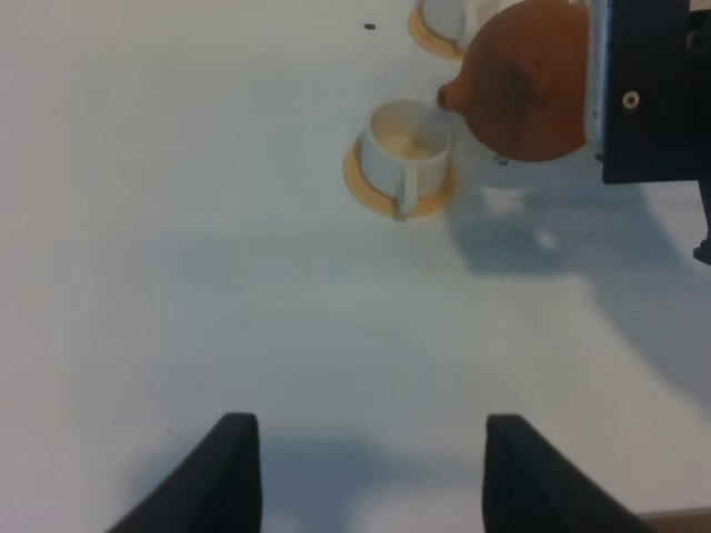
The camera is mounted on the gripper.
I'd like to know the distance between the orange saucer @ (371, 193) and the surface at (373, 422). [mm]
136

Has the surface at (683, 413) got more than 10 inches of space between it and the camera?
yes

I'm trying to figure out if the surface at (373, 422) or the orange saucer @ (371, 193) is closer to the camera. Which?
surface at (373, 422)

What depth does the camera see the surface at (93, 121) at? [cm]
41.1

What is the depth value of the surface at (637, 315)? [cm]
36.5

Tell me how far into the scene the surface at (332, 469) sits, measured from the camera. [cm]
30.6

